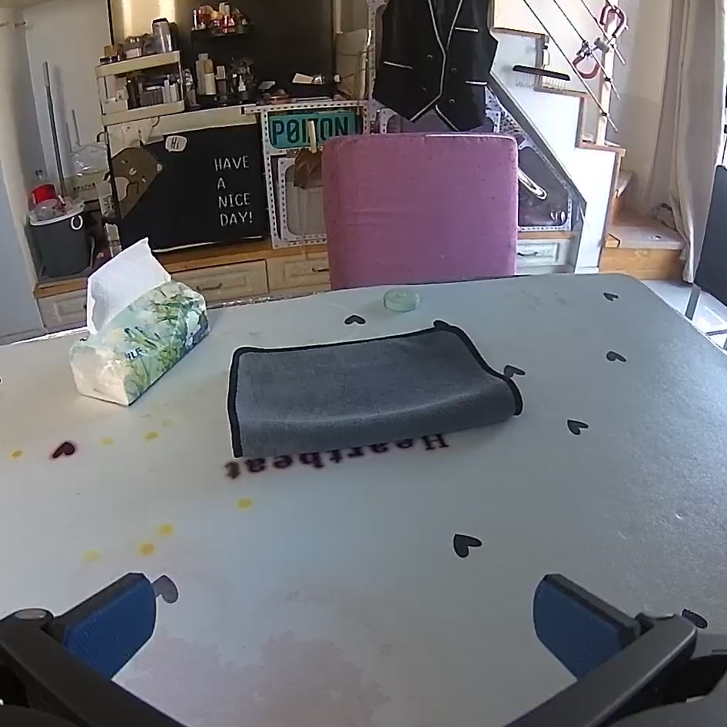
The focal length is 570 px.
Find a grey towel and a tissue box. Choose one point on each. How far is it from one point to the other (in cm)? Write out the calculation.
Grey towel: pixel (305, 400), depth ≈ 60.9 cm
Tissue box: pixel (147, 337), depth ≈ 63.6 cm
Difference in the image plane ≈ 20.4 cm
Depth difference = 63.6 - 60.9 = 2.7 cm
Total distance = √(difference in the image plane² + depth difference²) = √(20.4² + 2.7²) = 20.6 cm
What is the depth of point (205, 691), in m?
0.379
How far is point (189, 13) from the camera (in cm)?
186.1
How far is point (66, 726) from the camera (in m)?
0.061
